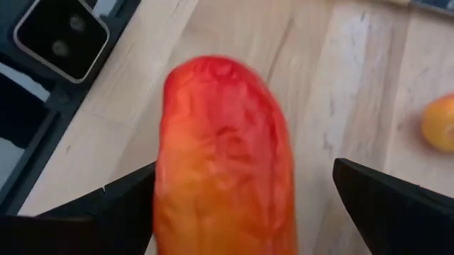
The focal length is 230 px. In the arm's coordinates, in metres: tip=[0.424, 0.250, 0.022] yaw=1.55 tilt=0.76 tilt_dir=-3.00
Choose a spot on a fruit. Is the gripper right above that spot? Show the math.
Fruit: pixel (227, 163)
Where the gripper would land: (250, 167)
Offset right in the image ≈ -0.006 m
Offset up in the image ≈ -0.006 m
Image right, in the arm's axes = (cos(yaw), sin(yaw)) = (cos(1.55), sin(1.55)) = (0.021, 1.000)
Image up, in the arm's axes = (-sin(yaw), cos(yaw)) = (-1.000, 0.021)
Move = offset right * image right + offset up * image up = -0.006 * (0.021, 1.000) + (-0.006) * (-1.000, 0.021) = (0.006, -0.006) m
New position = tip + move = (0.424, 0.250) + (0.006, -0.006) = (0.430, 0.244) m
Length of the move = sqrt(0.006^2 + (-0.006)^2) = 0.008 m
Lined up (within 0.02 m)? 0.008 < 0.02, so yes
